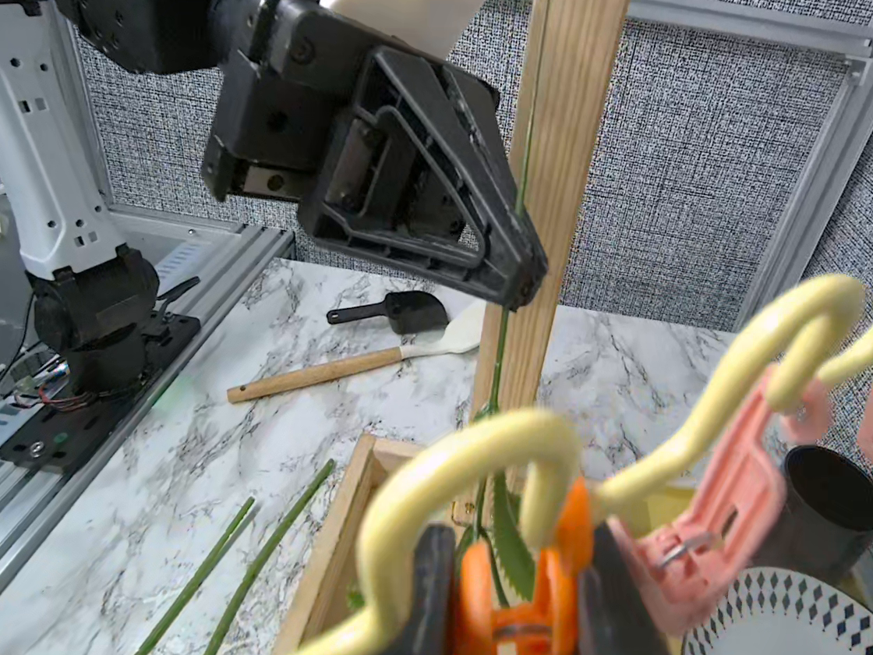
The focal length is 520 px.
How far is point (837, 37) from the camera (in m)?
0.60
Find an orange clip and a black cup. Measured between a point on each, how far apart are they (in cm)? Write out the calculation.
Orange clip: pixel (536, 626), depth ≈ 7.8 cm
Black cup: pixel (832, 515), depth ≈ 44.9 cm
Difference across the image ≈ 31.5 cm
Depth difference = 44.9 - 7.8 = 37.1 cm
Distance = sqrt(difference across the image^2 + depth difference^2) = sqrt(31.5^2 + 37.1^2) = 48.7 cm
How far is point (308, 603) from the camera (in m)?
0.36
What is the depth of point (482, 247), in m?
0.15
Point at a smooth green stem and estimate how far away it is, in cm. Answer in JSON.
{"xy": [271, 545], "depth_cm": 43.7}
